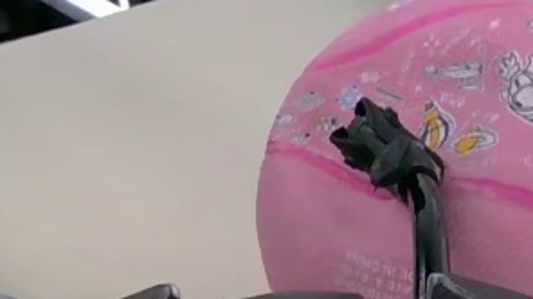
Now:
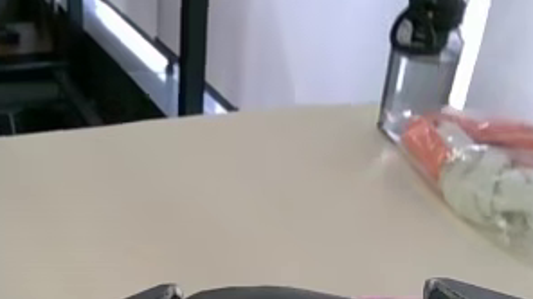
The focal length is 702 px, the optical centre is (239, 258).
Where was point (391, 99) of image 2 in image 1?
out of view
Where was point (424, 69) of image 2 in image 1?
out of view
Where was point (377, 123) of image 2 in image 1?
out of view
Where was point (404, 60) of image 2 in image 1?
out of view
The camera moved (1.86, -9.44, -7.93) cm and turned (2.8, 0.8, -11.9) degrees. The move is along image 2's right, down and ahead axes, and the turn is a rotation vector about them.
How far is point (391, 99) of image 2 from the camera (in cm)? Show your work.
Same point in image 1: out of view, so can't triangulate
Estimated depth ~ 88.4 cm
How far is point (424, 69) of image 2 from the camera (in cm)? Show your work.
Same point in image 1: out of view, so can't triangulate
Estimated depth ~ 84.3 cm
